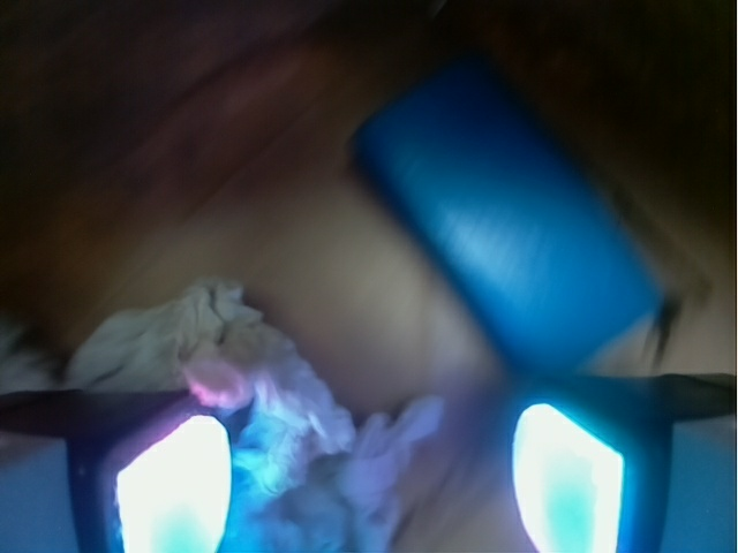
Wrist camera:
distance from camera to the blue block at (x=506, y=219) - 3.5 inches
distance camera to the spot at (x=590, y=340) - 3.4 inches
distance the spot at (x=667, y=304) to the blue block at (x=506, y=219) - 2.0 inches
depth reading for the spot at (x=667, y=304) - 3.7 inches
